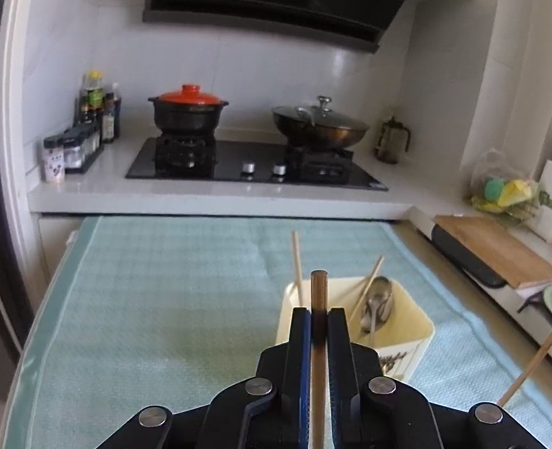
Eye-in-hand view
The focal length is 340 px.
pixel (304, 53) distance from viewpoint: 121.7 cm.
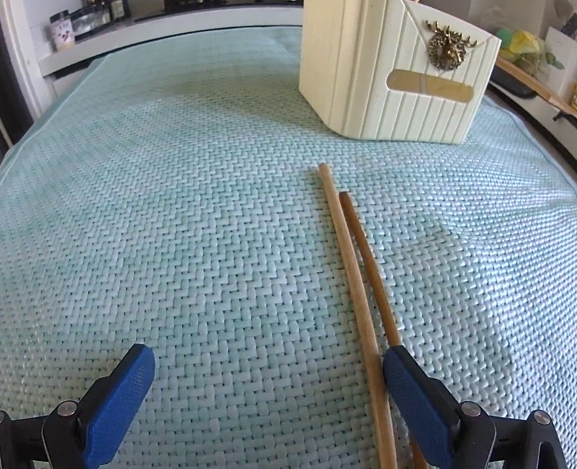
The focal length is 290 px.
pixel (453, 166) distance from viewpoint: 21.6 cm.
